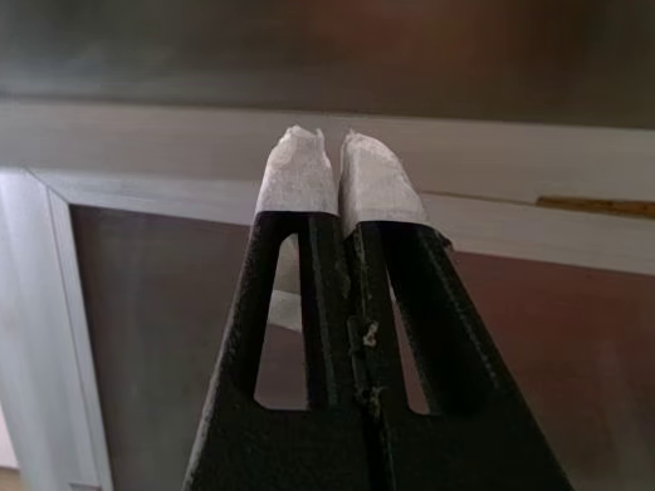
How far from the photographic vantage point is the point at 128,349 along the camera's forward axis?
477 mm

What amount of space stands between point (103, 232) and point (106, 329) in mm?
77

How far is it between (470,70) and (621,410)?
22.3 centimetres

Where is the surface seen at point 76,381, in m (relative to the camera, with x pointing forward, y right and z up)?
(0.501, -0.158, -0.085)

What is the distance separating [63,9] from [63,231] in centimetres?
12.7

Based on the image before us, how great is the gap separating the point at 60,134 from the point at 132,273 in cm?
9.0

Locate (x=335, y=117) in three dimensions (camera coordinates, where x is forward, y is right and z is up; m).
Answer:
(0.364, 0.002, 0.058)

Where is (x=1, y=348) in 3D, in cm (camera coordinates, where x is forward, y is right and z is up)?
(48.8, -20.1, -6.3)

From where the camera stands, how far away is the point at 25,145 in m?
0.38

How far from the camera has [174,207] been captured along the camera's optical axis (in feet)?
1.30

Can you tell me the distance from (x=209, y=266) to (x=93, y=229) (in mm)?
63

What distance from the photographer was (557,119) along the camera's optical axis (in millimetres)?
357

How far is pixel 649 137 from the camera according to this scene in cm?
35.6

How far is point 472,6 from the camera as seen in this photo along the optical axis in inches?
12.74

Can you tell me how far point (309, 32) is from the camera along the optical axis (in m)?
0.34

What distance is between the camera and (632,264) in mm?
385

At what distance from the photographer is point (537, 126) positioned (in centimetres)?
35.9

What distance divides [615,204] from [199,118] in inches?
7.43
